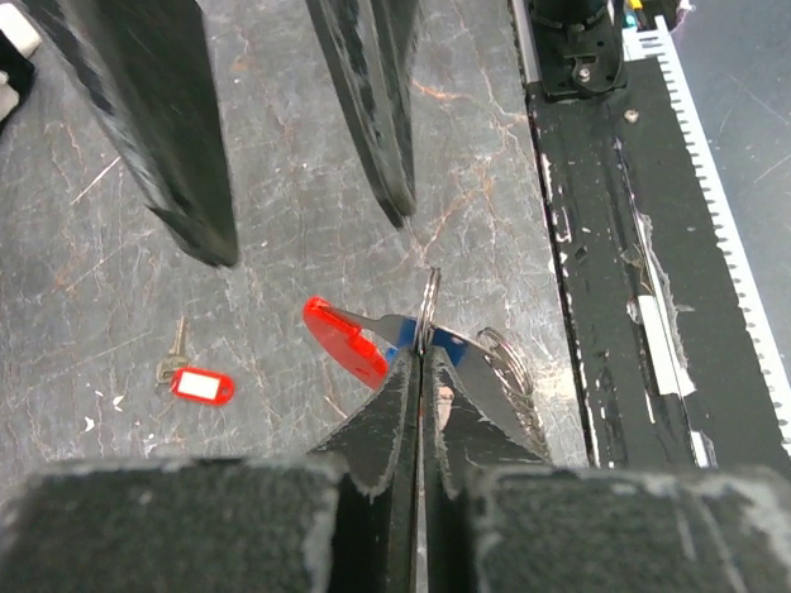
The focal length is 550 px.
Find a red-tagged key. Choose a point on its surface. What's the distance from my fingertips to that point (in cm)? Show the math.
Where the fingertips would meet: pixel (421, 359), depth ≈ 14.9 cm
Red-tagged key: pixel (198, 385), depth ≈ 39.3 cm
Forward = object depth − fingertip depth = 39.3 − 14.9 = 24.4 cm
Right of the fingertips ≈ -16.5 cm
Down from the fingertips ≈ 4.9 cm
Distance = √(forward² + right² + down²) = √(24.4² + (-16.5)² + 4.9²) = 29.9 cm
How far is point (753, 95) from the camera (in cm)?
43.6
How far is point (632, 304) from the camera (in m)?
0.38
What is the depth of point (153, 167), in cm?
8.8
